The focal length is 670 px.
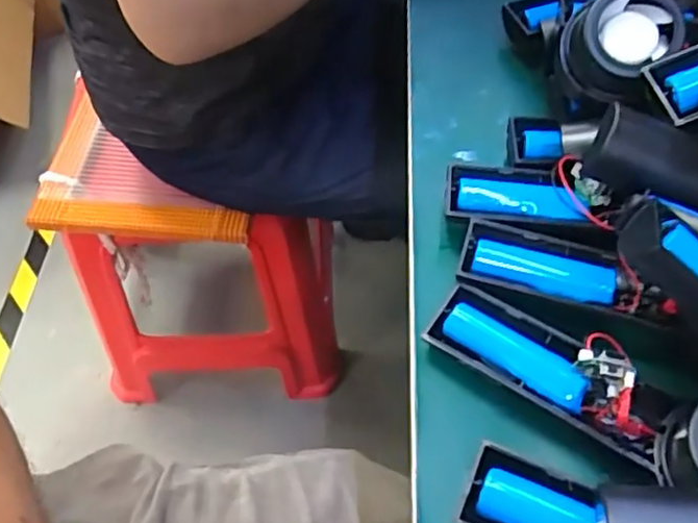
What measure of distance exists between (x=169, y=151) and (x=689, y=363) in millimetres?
464

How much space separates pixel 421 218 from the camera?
382 millimetres

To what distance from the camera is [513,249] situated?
1.122 feet

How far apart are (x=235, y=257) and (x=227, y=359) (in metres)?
0.246

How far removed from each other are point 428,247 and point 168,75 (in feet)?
1.069

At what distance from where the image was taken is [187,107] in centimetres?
59.5

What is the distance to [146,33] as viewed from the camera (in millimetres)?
410

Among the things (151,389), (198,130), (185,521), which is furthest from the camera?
(151,389)

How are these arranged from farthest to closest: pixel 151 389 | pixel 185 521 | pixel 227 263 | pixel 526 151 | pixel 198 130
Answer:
pixel 227 263 → pixel 151 389 → pixel 198 130 → pixel 185 521 → pixel 526 151

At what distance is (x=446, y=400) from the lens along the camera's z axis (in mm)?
329

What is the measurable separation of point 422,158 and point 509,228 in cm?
8.4

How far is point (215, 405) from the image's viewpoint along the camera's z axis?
1043 mm

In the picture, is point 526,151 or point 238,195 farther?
point 238,195

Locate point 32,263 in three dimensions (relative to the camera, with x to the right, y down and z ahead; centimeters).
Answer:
(-55.7, 0.2, 114.8)

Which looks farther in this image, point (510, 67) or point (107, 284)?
point (107, 284)

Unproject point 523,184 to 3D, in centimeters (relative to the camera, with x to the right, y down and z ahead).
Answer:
(9.4, -4.2, 36.2)

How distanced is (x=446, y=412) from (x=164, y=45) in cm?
27.9

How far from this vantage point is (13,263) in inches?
51.22

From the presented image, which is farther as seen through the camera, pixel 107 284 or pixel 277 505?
pixel 107 284

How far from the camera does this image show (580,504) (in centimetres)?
27.5

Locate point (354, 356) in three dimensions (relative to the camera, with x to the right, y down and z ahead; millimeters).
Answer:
(8, 150, 1074)

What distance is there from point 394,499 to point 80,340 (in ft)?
2.661

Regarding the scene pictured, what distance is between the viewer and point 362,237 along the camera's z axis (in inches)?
47.08
